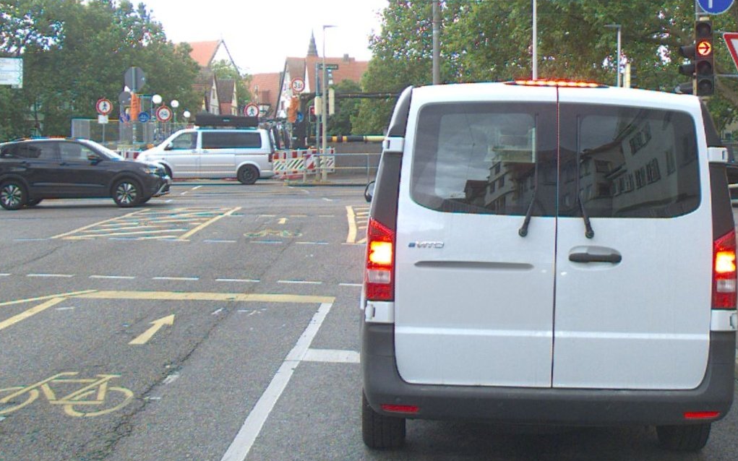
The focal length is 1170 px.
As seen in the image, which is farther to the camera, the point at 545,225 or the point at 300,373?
the point at 300,373

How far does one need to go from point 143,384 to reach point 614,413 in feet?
12.1

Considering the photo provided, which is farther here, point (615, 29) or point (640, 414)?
point (615, 29)

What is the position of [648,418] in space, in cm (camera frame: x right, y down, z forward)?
(128, 83, 533)

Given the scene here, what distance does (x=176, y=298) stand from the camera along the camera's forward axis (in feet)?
39.5

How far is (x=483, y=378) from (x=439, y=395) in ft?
0.72

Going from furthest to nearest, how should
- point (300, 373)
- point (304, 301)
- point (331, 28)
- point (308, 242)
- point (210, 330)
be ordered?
point (331, 28)
point (308, 242)
point (304, 301)
point (210, 330)
point (300, 373)

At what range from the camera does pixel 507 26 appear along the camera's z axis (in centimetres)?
4884

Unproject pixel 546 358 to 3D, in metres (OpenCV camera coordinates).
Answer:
(0.82, 0.57, 5.40)

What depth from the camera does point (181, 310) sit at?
37.2 feet

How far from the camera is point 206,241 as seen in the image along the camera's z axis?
59.9 feet

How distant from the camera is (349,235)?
19643 mm

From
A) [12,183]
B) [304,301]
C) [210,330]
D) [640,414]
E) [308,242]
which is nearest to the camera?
[640,414]

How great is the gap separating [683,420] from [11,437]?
11.8 feet

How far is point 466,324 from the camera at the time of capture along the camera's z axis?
5439mm

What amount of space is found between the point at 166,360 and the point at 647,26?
140 ft

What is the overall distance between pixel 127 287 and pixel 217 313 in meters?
2.03

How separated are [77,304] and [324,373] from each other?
4.04m

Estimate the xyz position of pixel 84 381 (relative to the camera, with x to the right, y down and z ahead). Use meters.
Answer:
(-1.87, 0.95, 8.06)

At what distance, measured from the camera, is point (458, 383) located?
5446 millimetres

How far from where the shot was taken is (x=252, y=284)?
13.2 meters

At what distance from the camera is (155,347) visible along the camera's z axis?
367 inches

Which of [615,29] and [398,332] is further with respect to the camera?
[615,29]
